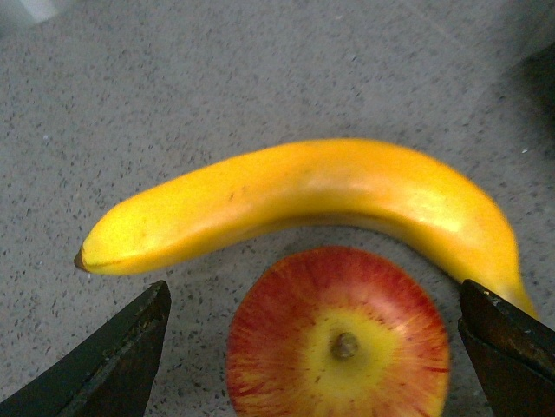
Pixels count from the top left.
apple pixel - (338, 348)
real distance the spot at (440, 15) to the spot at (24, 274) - 28.3cm
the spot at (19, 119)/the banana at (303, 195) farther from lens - the spot at (19, 119)
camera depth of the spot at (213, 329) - 15.4cm
